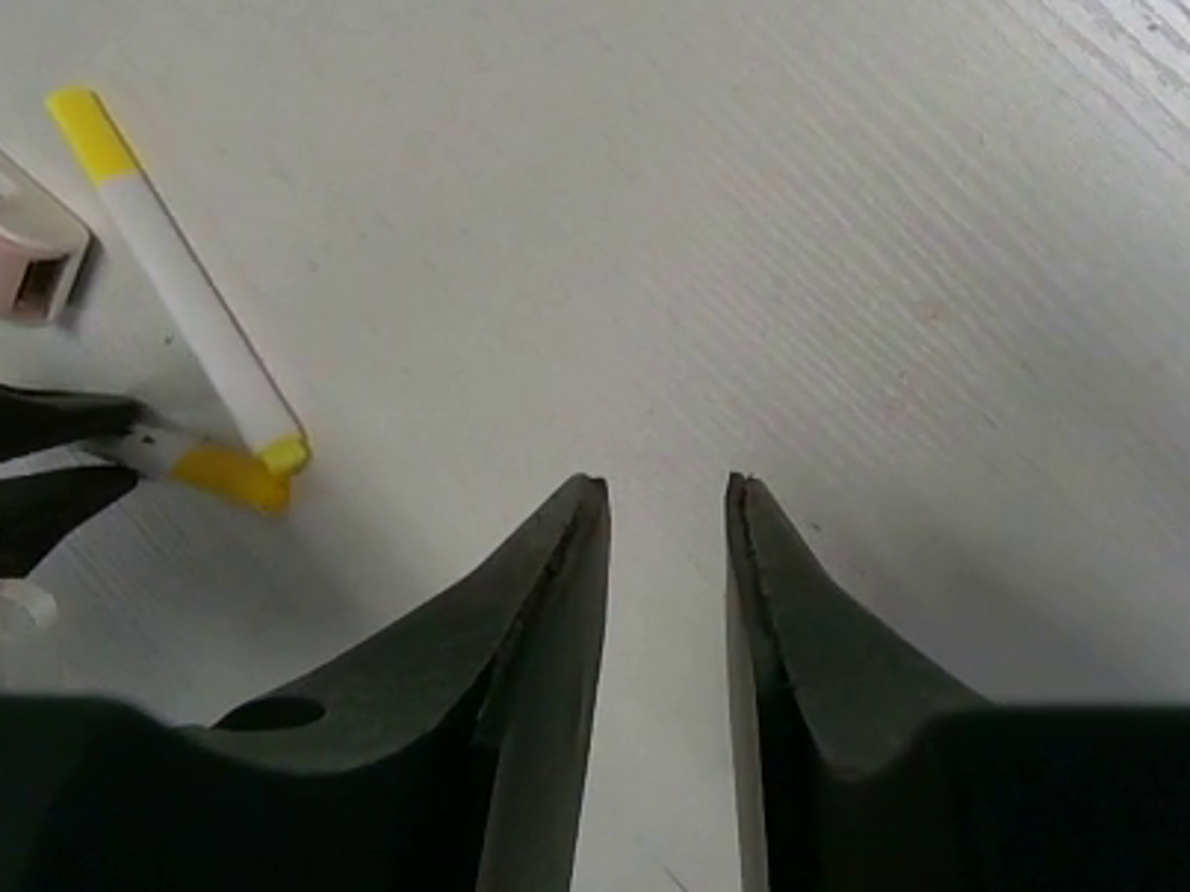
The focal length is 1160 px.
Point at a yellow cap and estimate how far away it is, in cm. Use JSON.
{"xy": [87, 128], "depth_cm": 31.2}
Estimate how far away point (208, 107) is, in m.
0.302
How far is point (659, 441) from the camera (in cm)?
26.4
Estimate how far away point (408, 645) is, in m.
0.090
